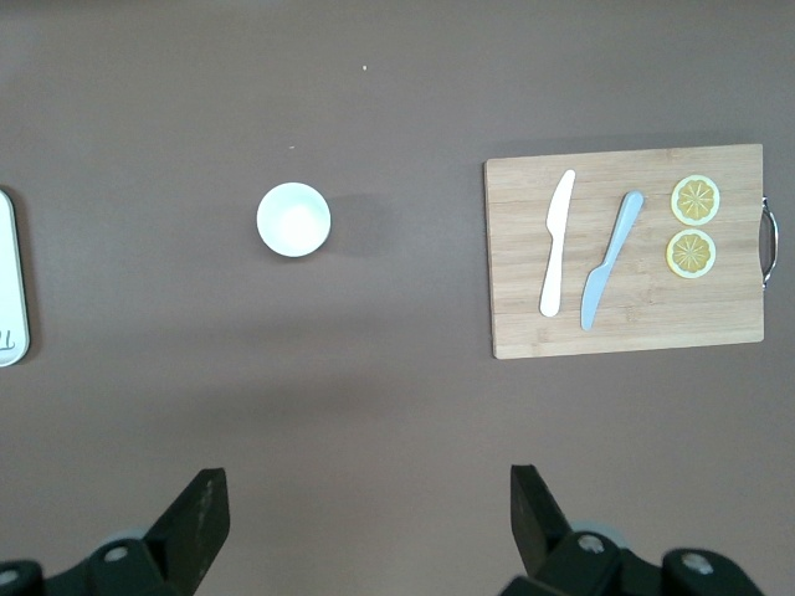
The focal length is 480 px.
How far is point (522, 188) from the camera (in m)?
0.562
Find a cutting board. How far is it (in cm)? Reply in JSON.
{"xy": [652, 309], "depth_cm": 57.0}
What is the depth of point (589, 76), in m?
0.567
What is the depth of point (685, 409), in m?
0.594
